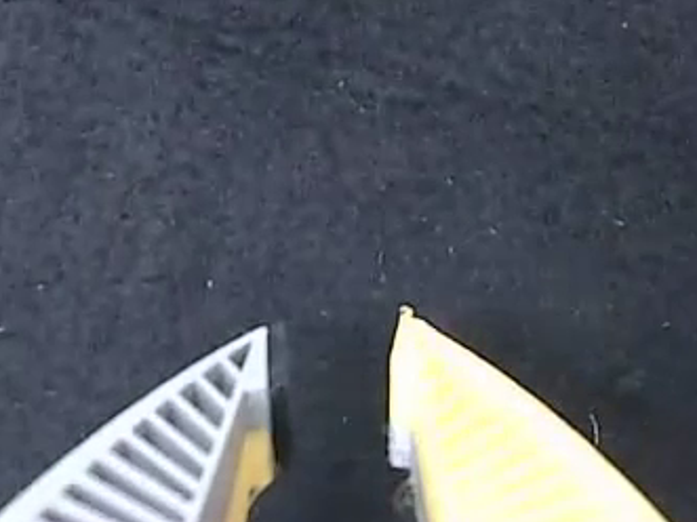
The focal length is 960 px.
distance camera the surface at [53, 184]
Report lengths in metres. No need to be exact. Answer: Maybe 0.15 meters.
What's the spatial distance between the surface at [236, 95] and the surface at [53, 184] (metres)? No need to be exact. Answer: I'd say 0.03 meters.
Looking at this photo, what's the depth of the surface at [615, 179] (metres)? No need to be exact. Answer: The camera is 0.16 meters from the surface at [615, 179].
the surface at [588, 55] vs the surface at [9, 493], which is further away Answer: The surface at [588, 55] is more distant.
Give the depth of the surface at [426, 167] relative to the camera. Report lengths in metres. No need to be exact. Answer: I'd estimate 0.16 meters.
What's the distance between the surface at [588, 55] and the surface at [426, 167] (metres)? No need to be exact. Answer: Somewhere around 0.04 meters.
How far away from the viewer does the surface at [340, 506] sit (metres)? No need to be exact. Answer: Approximately 0.14 meters.
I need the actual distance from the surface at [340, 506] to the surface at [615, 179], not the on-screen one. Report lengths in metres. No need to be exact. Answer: Estimated: 0.07 meters.
